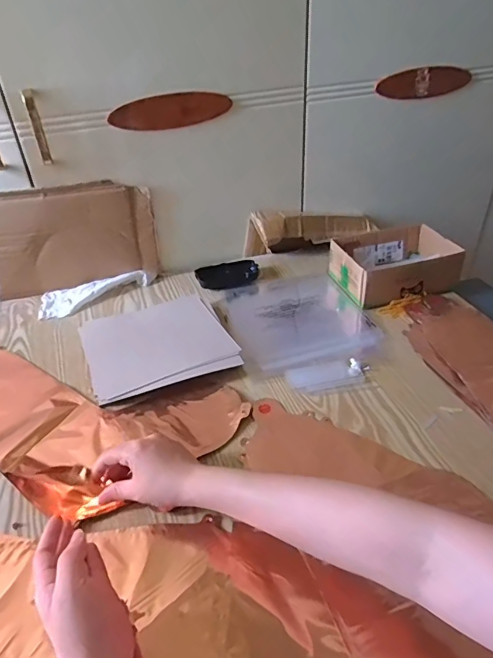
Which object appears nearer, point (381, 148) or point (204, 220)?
point (204, 220)

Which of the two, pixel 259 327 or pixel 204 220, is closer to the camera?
pixel 259 327

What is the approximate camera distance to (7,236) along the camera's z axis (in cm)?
74.2

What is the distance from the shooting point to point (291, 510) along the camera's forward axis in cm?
38.4

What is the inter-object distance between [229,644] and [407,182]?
1038 mm

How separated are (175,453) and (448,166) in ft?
2.96

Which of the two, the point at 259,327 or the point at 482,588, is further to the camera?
the point at 259,327

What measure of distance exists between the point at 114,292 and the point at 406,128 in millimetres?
691

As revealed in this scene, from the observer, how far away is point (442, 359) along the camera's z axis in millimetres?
662

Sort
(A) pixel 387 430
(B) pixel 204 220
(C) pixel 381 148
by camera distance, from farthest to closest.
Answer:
(C) pixel 381 148, (B) pixel 204 220, (A) pixel 387 430

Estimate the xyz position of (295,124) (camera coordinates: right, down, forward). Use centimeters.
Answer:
(8.6, -35.6, 80.2)

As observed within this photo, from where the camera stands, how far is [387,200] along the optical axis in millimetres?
1200

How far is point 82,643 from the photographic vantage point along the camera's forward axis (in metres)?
0.32

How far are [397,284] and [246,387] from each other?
320 millimetres

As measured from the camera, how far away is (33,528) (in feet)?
1.55

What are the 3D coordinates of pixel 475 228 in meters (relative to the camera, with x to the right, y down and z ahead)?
(0.563, -0.246, 1.133)

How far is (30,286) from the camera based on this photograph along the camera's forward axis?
2.601 feet

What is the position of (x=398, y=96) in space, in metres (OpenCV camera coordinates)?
(0.294, -0.450, 0.895)

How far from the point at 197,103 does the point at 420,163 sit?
563 mm

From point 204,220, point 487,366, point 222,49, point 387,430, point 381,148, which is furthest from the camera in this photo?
point 381,148

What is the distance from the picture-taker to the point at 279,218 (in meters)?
0.87

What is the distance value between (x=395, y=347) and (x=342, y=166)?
644 millimetres

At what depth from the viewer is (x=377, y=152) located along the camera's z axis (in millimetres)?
1076
